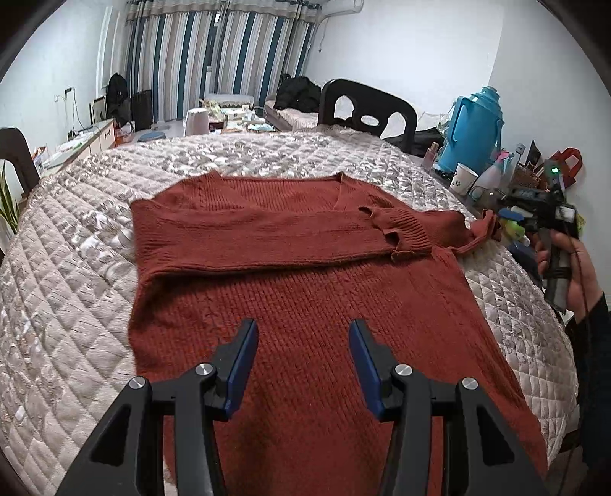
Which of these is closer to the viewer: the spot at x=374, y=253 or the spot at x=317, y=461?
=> the spot at x=317, y=461
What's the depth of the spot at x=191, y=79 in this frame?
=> approx. 2592 mm
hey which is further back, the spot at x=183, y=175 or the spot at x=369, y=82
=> the spot at x=369, y=82
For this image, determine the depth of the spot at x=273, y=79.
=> approx. 3124 mm
